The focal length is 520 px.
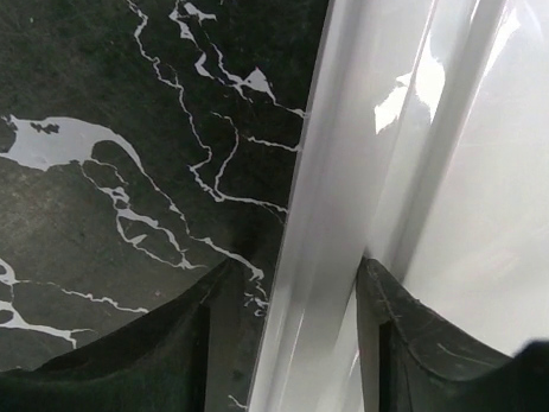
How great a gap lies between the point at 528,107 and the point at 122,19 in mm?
101

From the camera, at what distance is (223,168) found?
14.3 centimetres

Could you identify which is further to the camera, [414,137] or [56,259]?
[56,259]

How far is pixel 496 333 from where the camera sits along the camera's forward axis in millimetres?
158

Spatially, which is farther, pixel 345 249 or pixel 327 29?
pixel 345 249

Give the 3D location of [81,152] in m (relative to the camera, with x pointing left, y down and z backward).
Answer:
(0.051, -0.014, -0.141)

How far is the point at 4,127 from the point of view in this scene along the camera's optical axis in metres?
0.138

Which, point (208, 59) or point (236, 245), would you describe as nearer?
point (208, 59)

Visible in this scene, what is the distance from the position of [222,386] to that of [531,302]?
9.7 centimetres

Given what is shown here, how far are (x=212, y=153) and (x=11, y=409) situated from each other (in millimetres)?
101

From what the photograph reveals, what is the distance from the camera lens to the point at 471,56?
12.0 cm

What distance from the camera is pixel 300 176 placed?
0.143 metres

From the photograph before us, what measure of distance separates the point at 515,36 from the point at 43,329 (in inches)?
6.36

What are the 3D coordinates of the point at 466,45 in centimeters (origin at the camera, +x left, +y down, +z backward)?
(-4.6, -3.9, -12.0)

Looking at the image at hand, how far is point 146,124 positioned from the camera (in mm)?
137

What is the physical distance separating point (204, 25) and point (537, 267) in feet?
0.376

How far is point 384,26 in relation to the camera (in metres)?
0.118

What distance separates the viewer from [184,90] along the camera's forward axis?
0.133 m

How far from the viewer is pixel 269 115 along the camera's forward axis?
13.6 centimetres

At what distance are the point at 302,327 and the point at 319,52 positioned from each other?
83 mm

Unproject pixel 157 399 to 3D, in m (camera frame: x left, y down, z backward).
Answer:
(0.016, 0.026, -0.071)
